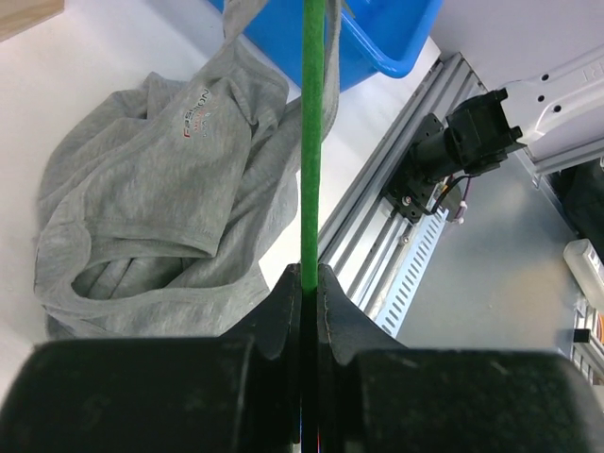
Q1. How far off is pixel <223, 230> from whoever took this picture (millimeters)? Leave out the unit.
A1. 283

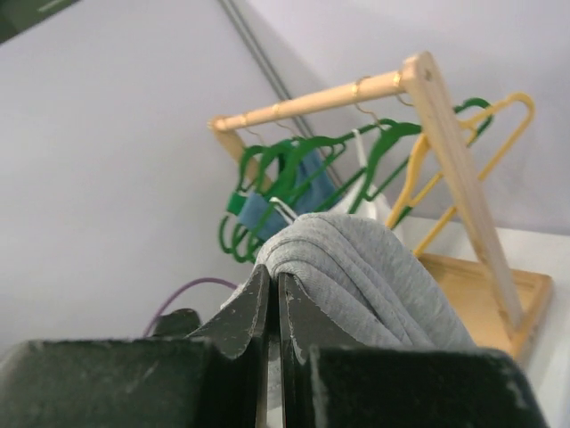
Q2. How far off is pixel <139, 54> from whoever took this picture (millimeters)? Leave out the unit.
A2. 752

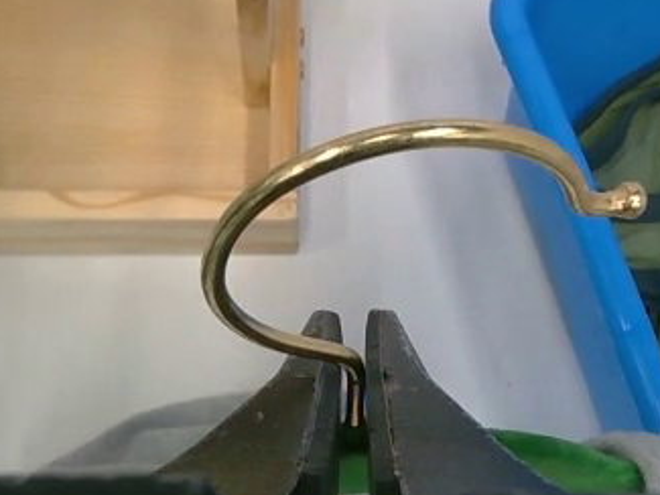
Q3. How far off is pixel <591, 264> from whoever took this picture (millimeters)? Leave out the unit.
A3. 335

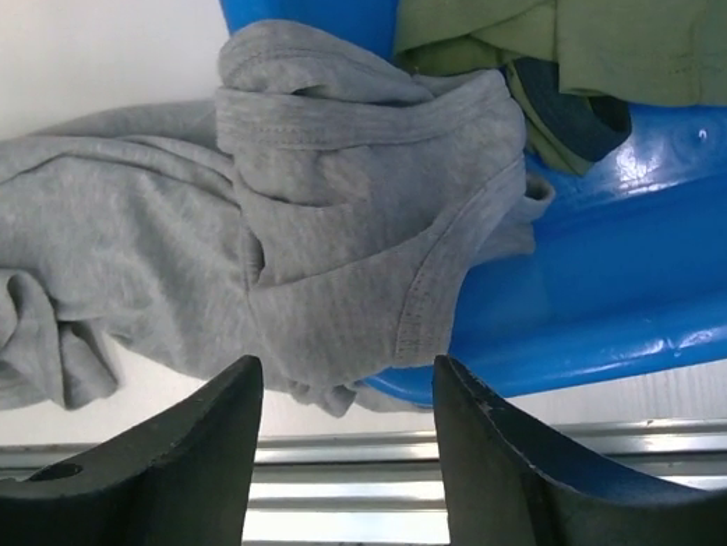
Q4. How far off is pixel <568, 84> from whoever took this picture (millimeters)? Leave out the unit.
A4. 226

